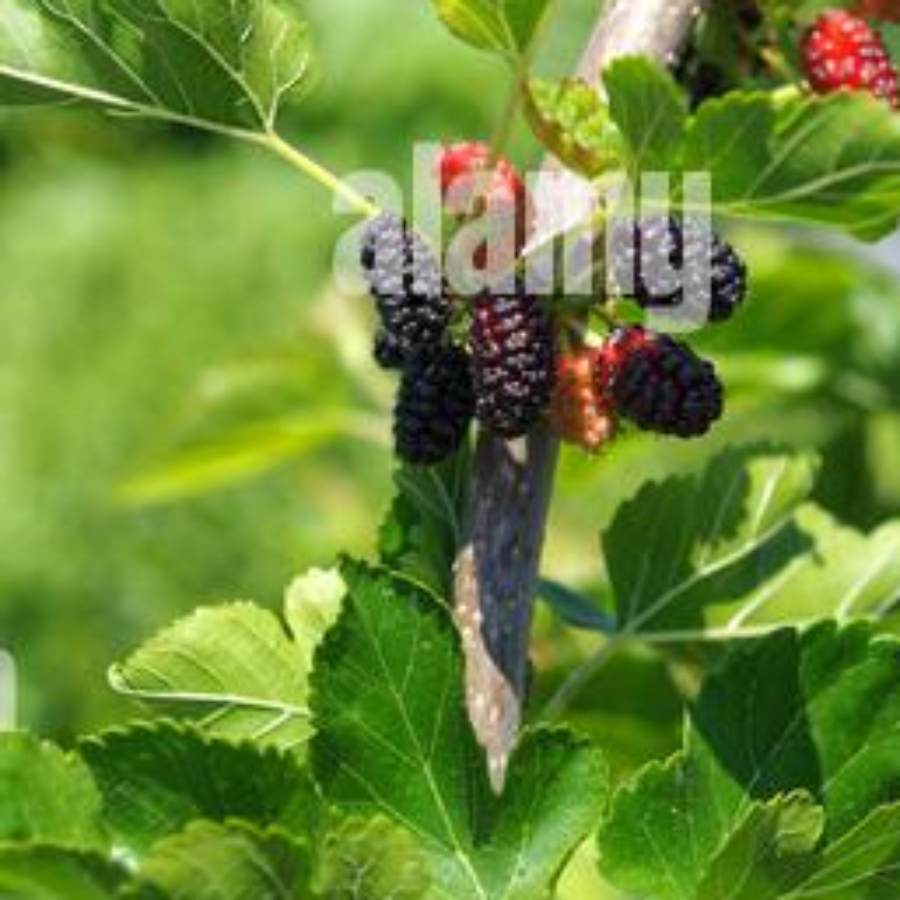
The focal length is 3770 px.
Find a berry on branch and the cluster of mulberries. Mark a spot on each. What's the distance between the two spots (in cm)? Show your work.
Berry on branch: pixel (513, 362), depth ≈ 56.2 cm
Cluster of mulberries: pixel (534, 337), depth ≈ 56.5 cm
Gap in the image plane ≈ 0.5 cm
Depth gap = 56.5 - 56.2 = 0.3 cm
Distance = √(gap in the image plane² + depth gap²) = √(0.5² + 0.3²) = 0.6 cm
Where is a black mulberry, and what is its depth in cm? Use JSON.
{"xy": [404, 292], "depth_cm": 57.5}
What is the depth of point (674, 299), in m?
0.568
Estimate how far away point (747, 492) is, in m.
0.654
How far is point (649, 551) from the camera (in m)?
0.646
